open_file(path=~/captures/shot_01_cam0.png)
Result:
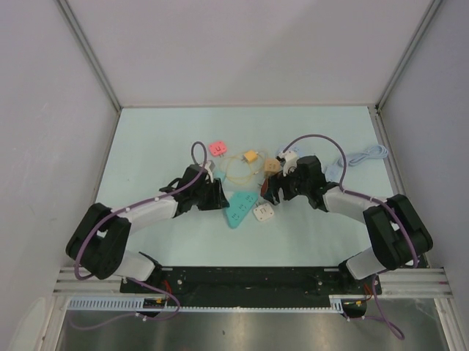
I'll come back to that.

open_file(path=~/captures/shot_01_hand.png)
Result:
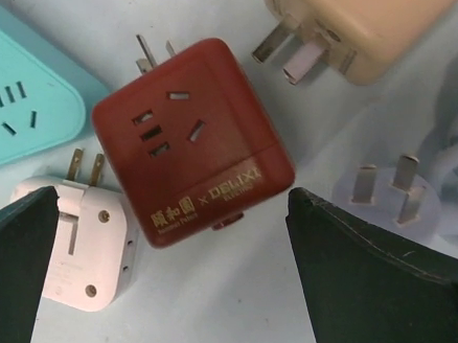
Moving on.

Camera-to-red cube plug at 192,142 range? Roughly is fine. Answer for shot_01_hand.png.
14 cm
